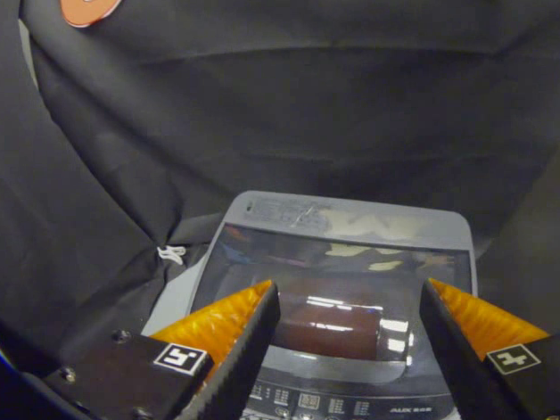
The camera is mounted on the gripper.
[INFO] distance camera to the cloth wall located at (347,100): 530 millimetres
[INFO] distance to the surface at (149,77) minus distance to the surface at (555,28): 342 millimetres
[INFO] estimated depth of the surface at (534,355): 53 millimetres
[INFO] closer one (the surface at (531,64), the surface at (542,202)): the surface at (542,202)
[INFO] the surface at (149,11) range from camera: 407 millimetres
